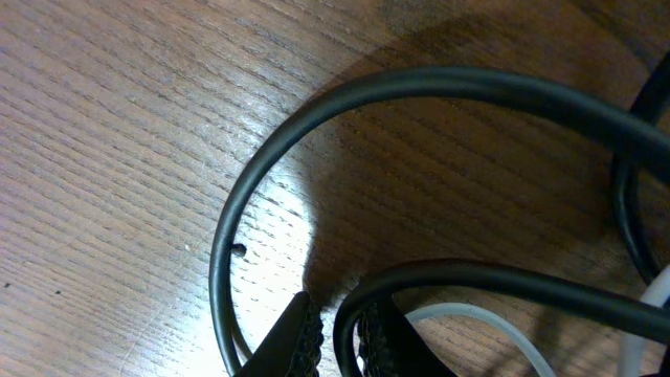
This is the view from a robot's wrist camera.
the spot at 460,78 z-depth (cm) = 6.4
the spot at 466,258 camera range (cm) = 8.4
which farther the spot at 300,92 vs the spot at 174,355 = spot at 174,355
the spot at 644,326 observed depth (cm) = 5.8
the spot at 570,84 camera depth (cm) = 6.5
